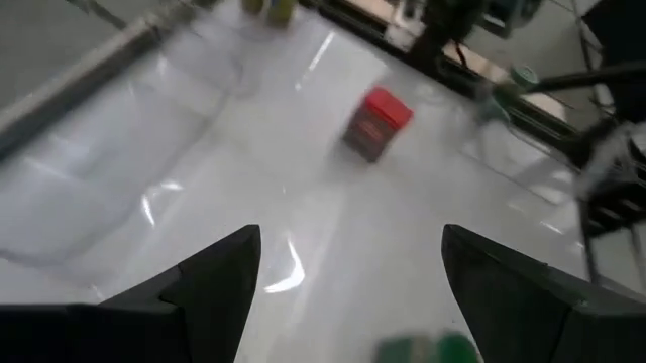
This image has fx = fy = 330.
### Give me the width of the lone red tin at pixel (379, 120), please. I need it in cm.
6.2

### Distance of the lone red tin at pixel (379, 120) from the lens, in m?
0.416

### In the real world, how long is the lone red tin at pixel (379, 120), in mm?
92

